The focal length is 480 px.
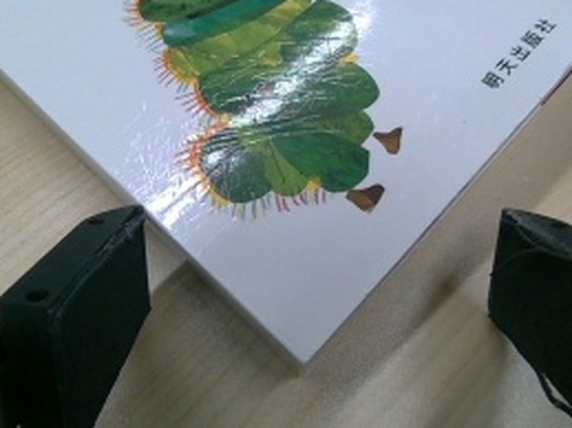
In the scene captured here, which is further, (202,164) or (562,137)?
(562,137)

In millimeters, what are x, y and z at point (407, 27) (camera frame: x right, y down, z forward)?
(26, -40, 103)

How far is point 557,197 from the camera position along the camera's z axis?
0.117 m

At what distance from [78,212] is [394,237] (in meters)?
0.072

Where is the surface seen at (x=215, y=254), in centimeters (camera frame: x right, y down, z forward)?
(-1.2, 0.7, 8.1)

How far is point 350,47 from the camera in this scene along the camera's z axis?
0.100m

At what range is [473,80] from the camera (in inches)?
3.86

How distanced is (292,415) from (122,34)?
0.280ft

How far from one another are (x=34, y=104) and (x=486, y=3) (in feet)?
0.349

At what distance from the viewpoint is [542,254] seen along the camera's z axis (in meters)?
0.076

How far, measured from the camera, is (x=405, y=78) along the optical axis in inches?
3.84

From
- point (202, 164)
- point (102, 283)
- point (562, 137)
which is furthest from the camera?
point (562, 137)

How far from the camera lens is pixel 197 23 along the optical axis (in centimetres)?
10.2

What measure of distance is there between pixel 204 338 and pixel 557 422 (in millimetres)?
70

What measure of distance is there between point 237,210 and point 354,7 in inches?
2.17

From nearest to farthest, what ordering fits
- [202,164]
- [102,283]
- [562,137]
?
[102,283] → [202,164] → [562,137]

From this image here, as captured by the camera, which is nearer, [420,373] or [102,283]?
[102,283]

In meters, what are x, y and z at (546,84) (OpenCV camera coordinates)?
(0.057, -0.028, 0.104)

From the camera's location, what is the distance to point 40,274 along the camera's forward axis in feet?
0.204

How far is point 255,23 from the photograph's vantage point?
10.2 centimetres

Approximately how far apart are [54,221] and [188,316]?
0.040 meters

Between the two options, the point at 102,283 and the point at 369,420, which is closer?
the point at 102,283

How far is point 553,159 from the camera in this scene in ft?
0.401
